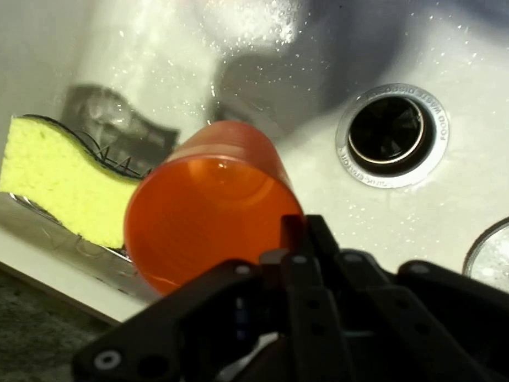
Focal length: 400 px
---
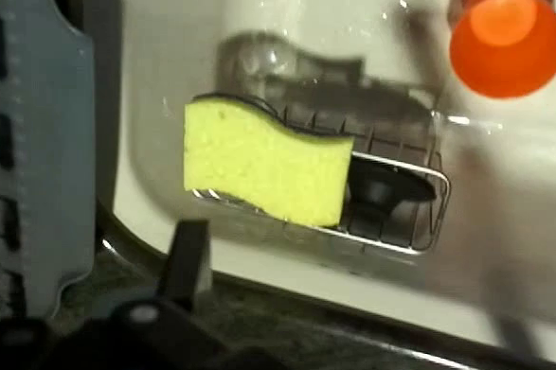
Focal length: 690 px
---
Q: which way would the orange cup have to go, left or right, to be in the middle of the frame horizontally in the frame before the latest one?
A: right
